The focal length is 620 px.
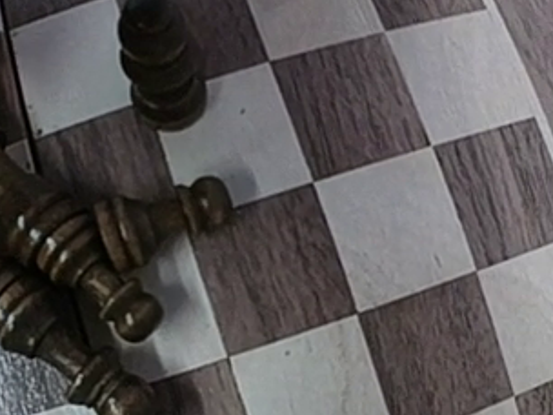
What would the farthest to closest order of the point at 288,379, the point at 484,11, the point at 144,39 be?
1. the point at 484,11
2. the point at 288,379
3. the point at 144,39

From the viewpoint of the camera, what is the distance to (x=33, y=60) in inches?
5.53

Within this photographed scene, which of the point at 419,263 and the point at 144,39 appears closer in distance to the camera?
the point at 144,39

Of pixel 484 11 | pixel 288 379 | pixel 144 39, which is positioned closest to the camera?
pixel 144 39

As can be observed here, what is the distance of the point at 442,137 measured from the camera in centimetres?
14.3

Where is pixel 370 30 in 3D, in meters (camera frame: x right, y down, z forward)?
(0.023, -0.043, 0.147)

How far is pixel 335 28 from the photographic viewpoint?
0.146m

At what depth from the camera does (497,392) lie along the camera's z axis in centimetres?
13.2

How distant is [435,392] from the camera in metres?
0.131

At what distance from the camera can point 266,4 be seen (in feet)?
0.481

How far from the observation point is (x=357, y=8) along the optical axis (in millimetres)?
148

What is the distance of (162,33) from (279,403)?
0.079m

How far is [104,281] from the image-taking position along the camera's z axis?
0.119 m

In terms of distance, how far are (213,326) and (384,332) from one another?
1.47 inches

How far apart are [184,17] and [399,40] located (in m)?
0.052

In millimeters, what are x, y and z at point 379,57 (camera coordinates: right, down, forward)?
(25, -36, 146)

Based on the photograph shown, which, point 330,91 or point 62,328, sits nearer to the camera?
point 62,328

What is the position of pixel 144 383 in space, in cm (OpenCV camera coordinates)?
(-2.6, 3.5, 11.9)

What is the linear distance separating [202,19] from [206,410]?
3.57 inches

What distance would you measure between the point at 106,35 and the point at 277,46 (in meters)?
0.041

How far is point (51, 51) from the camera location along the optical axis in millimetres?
141

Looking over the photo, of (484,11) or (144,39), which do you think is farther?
(484,11)
